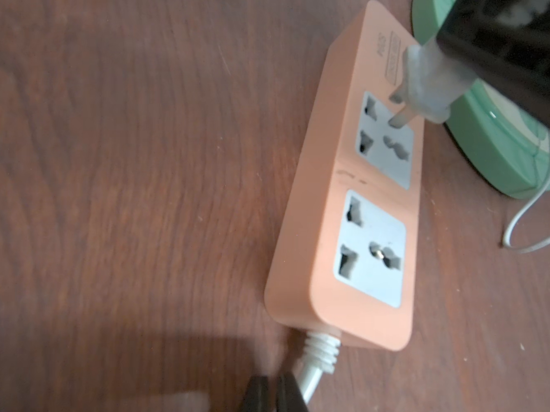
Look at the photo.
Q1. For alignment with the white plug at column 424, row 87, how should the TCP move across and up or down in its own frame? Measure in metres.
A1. To line the gripper up with the white plug at column 424, row 87 in its own frame, it should move 0.053 metres to the right and 0.084 metres up.

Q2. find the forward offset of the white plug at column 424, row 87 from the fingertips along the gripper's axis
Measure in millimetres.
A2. Looks like 47 millimetres.

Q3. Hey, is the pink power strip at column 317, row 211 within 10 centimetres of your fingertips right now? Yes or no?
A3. yes

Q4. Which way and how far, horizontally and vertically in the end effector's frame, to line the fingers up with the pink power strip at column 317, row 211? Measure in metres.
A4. Go 0.014 metres to the right and 0.048 metres up.

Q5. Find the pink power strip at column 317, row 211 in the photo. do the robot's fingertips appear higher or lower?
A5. The robot's fingertips are lower in the photo.

